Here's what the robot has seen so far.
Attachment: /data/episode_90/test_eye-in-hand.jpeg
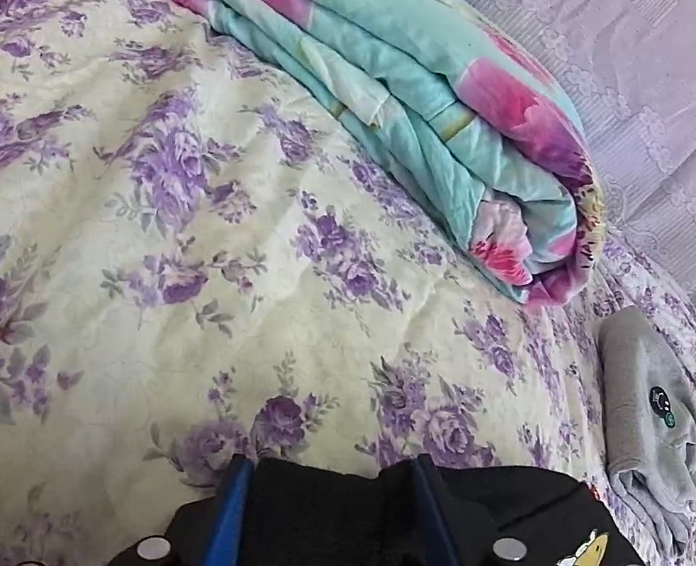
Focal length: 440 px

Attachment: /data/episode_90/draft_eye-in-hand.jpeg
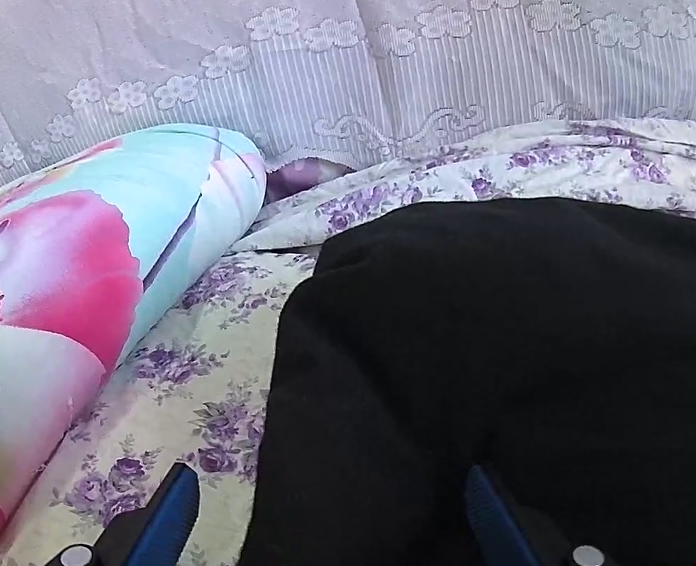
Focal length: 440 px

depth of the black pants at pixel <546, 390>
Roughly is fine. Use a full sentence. Seen from the camera, the black pants at pixel <546, 390> lie at a depth of 122 mm.
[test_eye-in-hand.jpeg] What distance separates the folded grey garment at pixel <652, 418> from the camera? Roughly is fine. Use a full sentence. In camera coordinates, the folded grey garment at pixel <652, 418> has a depth of 345 mm.
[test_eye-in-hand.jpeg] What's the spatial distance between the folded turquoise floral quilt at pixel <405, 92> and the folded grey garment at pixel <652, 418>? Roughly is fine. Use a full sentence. distance from the folded turquoise floral quilt at pixel <405, 92> to the folded grey garment at pixel <652, 418> is roughly 375 mm
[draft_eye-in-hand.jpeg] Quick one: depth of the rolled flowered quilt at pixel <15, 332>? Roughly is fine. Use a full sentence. The image puts the rolled flowered quilt at pixel <15, 332> at a depth of 151 mm.
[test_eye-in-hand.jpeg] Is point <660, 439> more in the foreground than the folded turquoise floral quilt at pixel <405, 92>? no
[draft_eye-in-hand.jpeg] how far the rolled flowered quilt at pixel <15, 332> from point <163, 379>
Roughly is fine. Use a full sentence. A string stretched from the rolled flowered quilt at pixel <15, 332> to point <163, 379> would measure 104 mm.
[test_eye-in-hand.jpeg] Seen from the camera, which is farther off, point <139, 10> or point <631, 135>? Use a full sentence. When point <139, 10> and point <631, 135> are compared by camera distance, the farther is point <631, 135>.
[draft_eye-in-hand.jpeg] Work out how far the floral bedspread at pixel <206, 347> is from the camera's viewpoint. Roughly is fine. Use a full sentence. Seen from the camera, the floral bedspread at pixel <206, 347> lies at a depth of 267 mm.
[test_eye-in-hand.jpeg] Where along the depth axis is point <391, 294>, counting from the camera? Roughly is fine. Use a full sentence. The distance from the camera to point <391, 294> comes out to 196 mm.
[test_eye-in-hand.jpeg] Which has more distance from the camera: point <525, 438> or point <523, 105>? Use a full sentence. Depth comparison of point <523, 105> and point <525, 438>: the farther is point <523, 105>.
